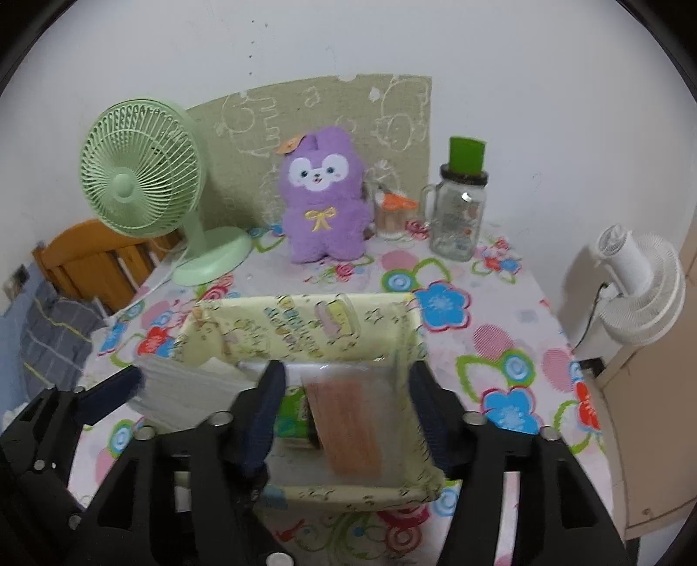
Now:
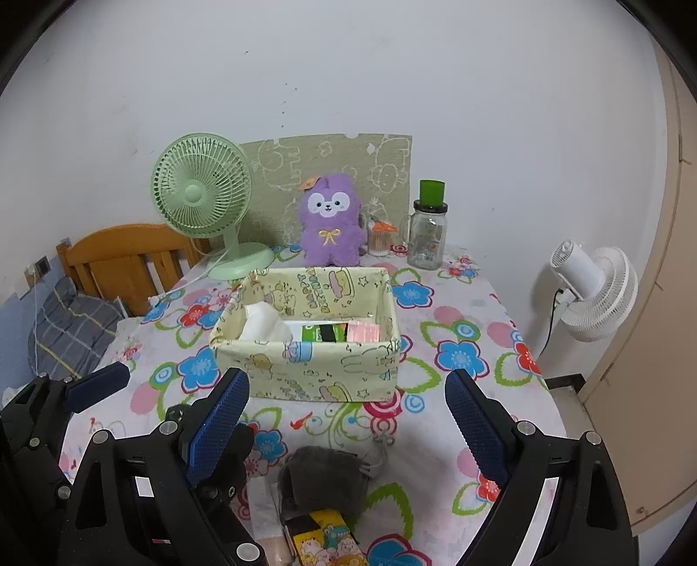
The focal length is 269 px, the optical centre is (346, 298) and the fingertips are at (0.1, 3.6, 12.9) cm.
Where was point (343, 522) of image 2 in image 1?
out of view
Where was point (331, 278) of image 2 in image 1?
[321, 313]
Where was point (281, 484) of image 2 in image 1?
out of view
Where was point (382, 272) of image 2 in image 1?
[406, 302]
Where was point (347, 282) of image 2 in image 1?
[348, 318]
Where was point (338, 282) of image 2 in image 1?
[333, 318]
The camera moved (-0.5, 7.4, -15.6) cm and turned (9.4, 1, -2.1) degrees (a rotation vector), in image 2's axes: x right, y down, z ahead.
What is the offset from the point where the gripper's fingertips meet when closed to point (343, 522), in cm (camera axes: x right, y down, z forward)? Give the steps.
Match in image 1: out of view, so can't triangulate
Depth ≈ 16.4 cm
Right of the camera ≈ -0.3 cm
Down from the camera ≈ 18.5 cm
Offset = (right, down, depth) - fingertips = (-0.3, 18.5, 16.4) - (0.1, 3.6, 12.9) = (-0.4, 14.9, 3.5) cm
Between the fingers? no
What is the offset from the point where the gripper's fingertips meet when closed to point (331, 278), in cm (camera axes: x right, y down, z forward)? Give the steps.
Match in image 1: (321, 313)
Lens distortion: small
Without the rotation = (321, 313) rotated by (-9.4, -1, 2.1) degrees = (314, 357)
Parallax in y = 357 - 278 = 79 px
Pixels from centre = 357 - 298 = 59 px
Depth = (focal length × move down - pixels from centre × move ahead) / parallax = (269 × 7.4 - 59 × (-15.6)) / 79 = (1990.6 - (-920.4)) / 79 = 2911 / 79 = 36.8 cm
Right of the camera = (x - centre x) × depth / focal length = (331 - 346) × 36.8 / 269 = -2.1 cm
Down from the camera = (y - centre y) × depth / focal length = (278 - 298) × 36.8 / 269 = -2.7 cm
Offset = (right, down, depth) - fingertips = (-2.1, -2.7, 36.8) - (0.1, 3.6, 12.9) = (-2.2, -6.3, 23.9) cm
Between the fingers? no
